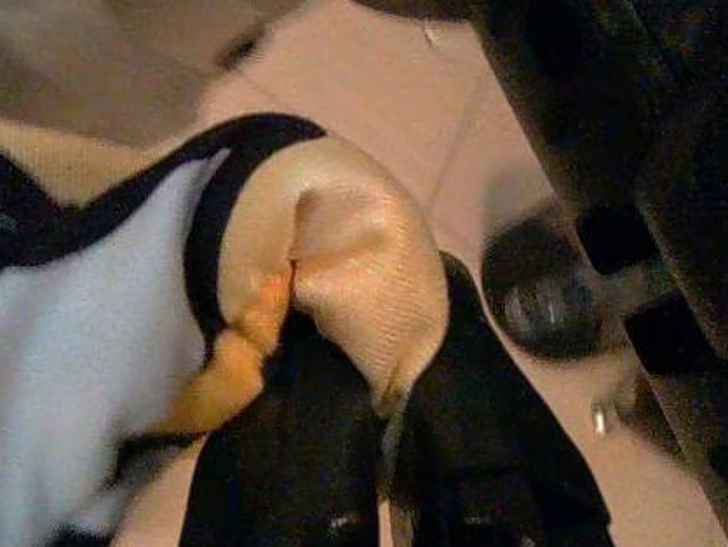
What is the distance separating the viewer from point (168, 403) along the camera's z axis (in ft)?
0.211

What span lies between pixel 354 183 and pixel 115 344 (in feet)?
0.086

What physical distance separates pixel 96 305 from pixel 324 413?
2.2cm

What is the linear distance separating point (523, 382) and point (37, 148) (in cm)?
5.5

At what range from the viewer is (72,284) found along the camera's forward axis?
0.197ft

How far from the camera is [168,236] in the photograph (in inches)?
2.49

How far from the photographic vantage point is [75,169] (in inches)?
2.90

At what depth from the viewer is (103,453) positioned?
6.1 centimetres

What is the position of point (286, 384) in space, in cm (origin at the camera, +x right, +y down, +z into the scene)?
(-0.7, 1.0, 6.7)

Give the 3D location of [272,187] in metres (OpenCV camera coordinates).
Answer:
(-0.009, -0.008, 0.066)

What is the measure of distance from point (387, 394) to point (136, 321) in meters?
0.025

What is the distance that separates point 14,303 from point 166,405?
16mm

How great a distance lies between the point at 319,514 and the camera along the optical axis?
0.194ft

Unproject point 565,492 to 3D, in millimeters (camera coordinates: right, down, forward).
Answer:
(17, 19, 64)

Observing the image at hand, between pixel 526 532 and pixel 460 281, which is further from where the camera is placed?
pixel 460 281

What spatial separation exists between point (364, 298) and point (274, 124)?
0.019m

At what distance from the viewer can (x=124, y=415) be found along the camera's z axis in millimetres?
61

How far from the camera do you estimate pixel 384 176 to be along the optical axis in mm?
69

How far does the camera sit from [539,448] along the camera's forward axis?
0.217 ft
